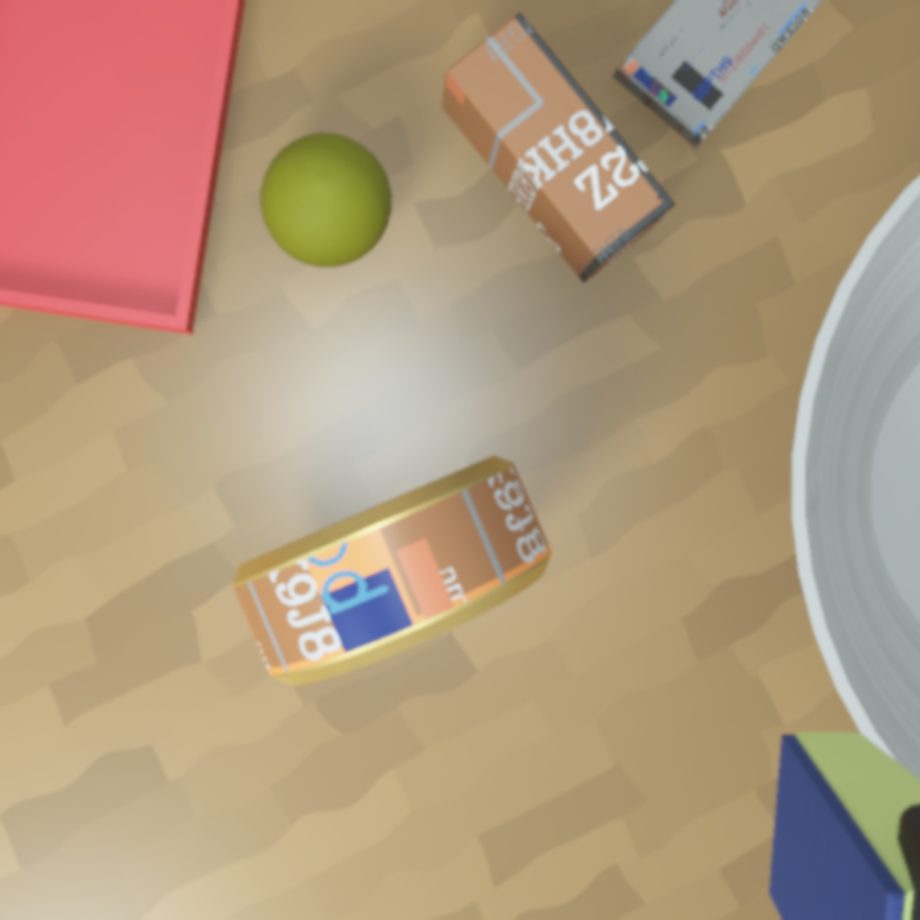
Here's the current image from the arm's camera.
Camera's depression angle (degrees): 86
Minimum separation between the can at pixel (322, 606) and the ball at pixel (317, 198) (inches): 2.8
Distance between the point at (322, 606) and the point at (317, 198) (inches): 4.7
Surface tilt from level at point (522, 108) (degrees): 0
